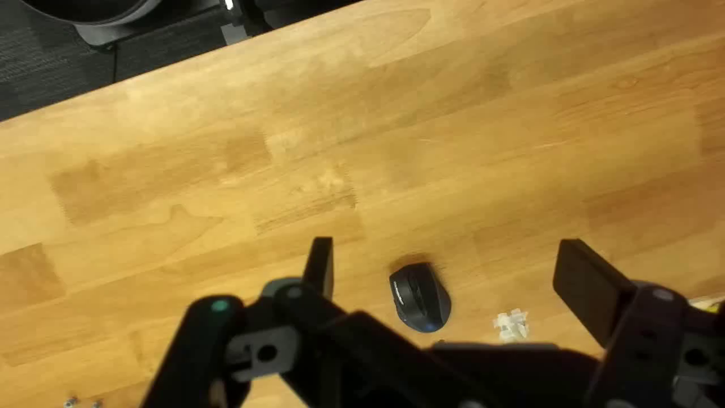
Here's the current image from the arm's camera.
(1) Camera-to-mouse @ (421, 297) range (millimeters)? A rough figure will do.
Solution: 525 millimetres.
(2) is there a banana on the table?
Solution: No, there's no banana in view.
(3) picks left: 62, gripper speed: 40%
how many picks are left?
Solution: 62 picks left
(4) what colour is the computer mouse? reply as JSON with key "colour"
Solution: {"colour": "black"}
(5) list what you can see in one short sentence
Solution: A wooden tabletop with a computer mouse, a small whitish scrap, bits of metal at the bottom left edge, dark gear past the table edge, and the gripper's fingers.
